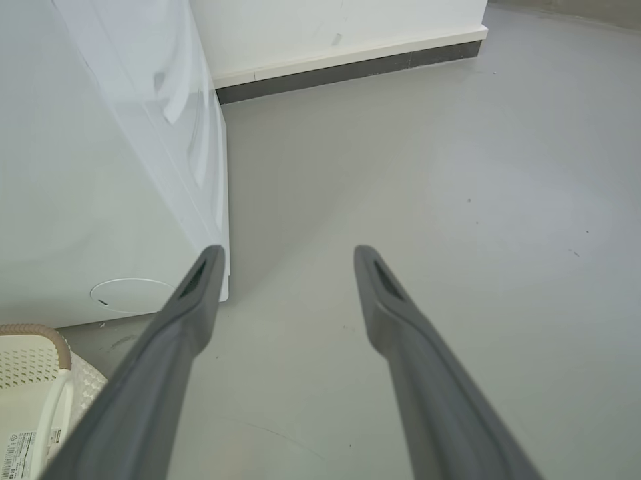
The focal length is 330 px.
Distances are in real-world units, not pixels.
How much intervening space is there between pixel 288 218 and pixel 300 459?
38.8 cm

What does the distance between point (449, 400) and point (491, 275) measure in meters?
0.54

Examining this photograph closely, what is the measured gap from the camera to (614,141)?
716 mm

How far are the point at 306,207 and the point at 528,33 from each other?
0.89 m

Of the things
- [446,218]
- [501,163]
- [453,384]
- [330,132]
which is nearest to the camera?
[453,384]

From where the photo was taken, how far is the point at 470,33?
836 mm

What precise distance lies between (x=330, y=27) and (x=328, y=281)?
609mm

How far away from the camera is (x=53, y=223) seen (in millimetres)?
290

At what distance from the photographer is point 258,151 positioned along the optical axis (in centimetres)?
74.9

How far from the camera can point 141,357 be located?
6.8cm

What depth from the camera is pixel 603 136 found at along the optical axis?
0.73 metres

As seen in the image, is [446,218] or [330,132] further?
[330,132]

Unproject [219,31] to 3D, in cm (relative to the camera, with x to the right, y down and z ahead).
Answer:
(-23.5, -48.7, 73.1)

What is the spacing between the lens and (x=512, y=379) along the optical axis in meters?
0.46

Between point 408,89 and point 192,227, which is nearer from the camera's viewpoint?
point 192,227

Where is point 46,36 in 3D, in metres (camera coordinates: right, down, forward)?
(-0.165, -0.124, 0.174)

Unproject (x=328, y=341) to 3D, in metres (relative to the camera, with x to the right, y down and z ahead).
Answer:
(0.010, 0.149, 0.488)

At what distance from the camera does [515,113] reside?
2.556ft

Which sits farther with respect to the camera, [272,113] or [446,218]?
[272,113]

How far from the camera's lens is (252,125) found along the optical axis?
807 millimetres

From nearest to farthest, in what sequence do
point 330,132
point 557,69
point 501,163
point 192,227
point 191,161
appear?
point 192,227, point 191,161, point 501,163, point 330,132, point 557,69

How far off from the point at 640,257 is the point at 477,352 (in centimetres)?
33.1

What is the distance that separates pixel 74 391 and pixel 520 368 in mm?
547
